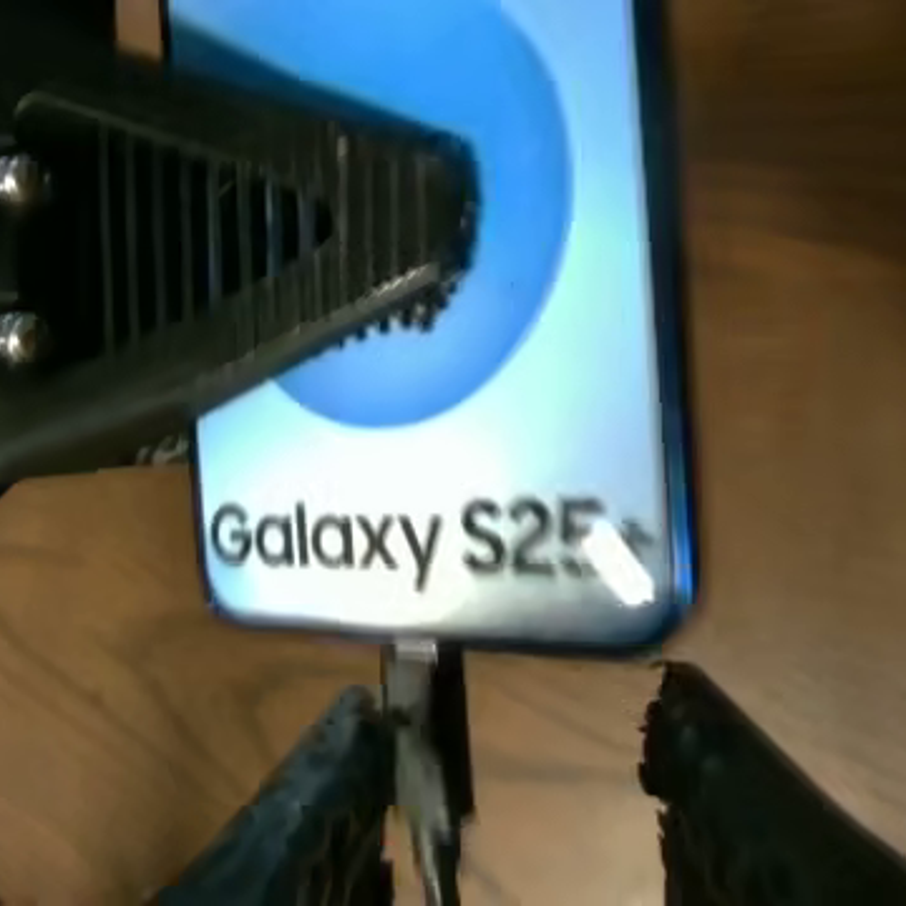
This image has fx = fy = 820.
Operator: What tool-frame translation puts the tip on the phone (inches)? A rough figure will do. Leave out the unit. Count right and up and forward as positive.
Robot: (0, 1, 0)
